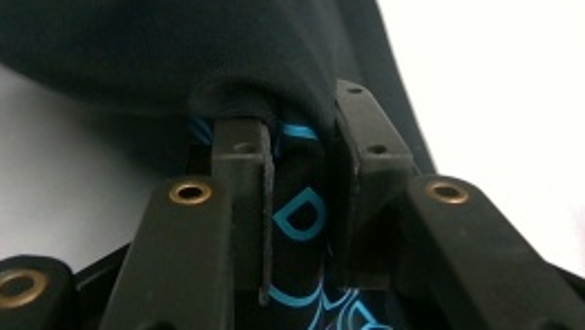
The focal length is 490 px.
* **pixel 12,219 camera depth:** 15.0 cm
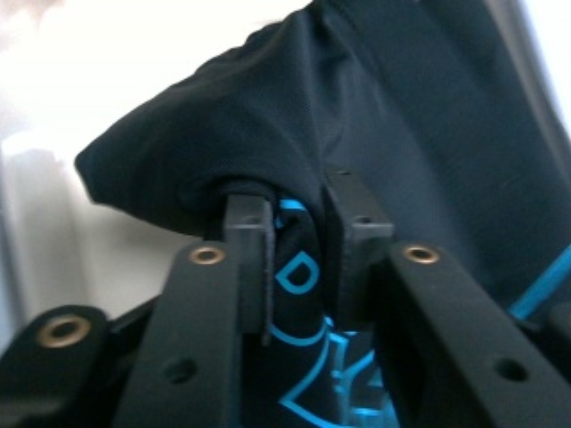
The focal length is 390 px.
* **pixel 52,209 camera depth:** 17.7 cm
